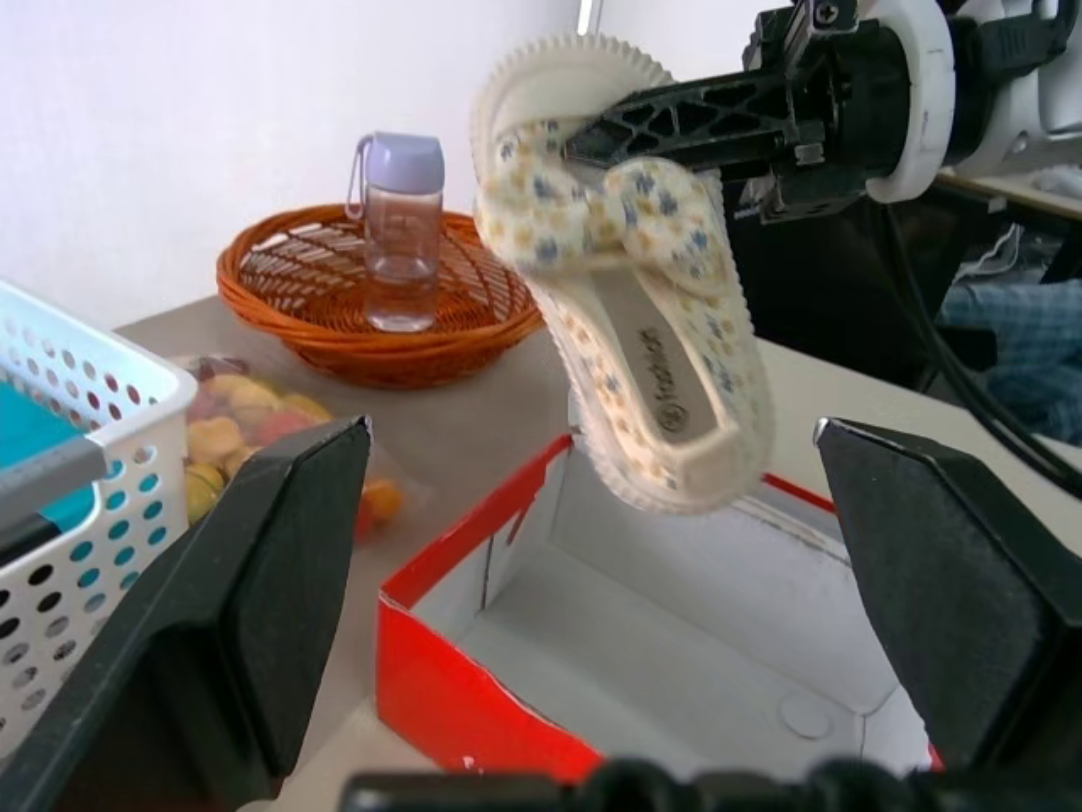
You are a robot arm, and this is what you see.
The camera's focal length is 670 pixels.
What distance separates the lid @ <403, 164> from the camera? Use a full sentence.
=> The depth at the lid @ <403, 164> is 45.1 centimeters.
What gripper opening do I need for the lid @ <403, 164>? Use a full sentence.
=> The lid @ <403, 164> is roughly 5.3 centimeters across.
